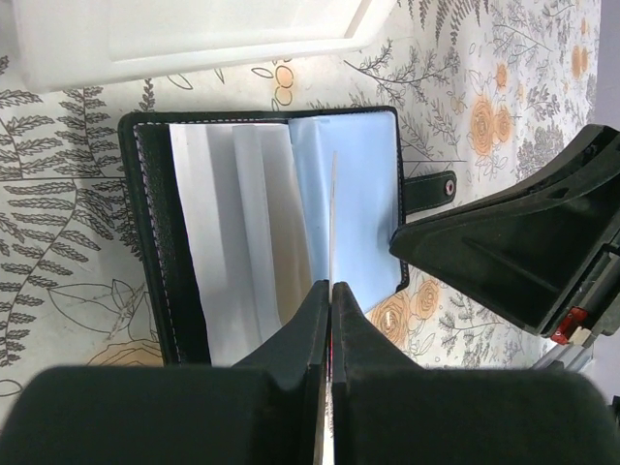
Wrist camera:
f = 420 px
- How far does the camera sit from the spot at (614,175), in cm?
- 16.1 cm
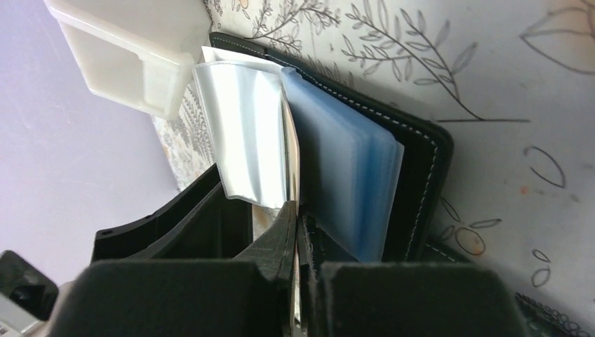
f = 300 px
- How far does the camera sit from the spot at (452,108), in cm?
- 8.0 cm
